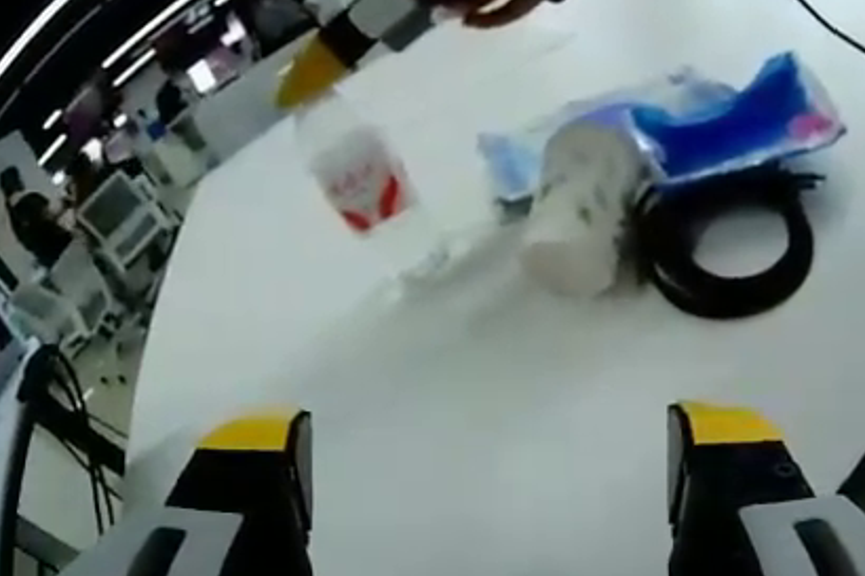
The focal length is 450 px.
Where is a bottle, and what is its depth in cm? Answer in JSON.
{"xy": [355, 171], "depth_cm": 26.2}
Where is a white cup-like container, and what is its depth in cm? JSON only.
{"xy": [583, 205], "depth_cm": 23.0}
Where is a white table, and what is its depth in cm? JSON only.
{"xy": [473, 420], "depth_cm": 22.0}
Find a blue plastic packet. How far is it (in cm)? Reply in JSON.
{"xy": [716, 114], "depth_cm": 25.3}
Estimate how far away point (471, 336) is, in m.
0.268
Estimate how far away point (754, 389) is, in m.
0.167
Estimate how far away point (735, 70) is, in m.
0.376
